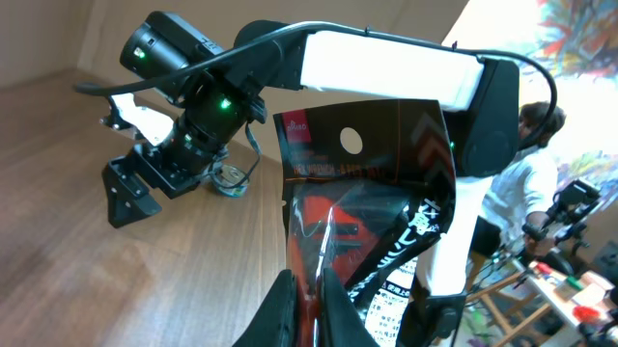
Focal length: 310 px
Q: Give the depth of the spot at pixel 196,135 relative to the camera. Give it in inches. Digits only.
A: 12.4
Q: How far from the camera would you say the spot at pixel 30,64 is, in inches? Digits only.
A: 23.8
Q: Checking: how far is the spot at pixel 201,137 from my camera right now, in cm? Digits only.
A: 31.6
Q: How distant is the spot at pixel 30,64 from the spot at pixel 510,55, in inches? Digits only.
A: 31.7
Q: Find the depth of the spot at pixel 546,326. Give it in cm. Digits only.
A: 185.2
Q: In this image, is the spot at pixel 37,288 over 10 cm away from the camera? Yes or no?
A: Yes.
